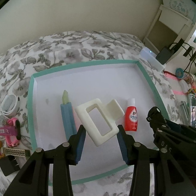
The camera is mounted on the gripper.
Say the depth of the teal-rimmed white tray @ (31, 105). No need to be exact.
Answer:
6 in
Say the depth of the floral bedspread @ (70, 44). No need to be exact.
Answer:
11 in
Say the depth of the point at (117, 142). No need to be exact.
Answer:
6 in
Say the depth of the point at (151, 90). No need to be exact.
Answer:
9 in
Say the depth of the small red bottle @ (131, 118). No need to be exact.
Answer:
7 in
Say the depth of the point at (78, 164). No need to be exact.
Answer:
5 in
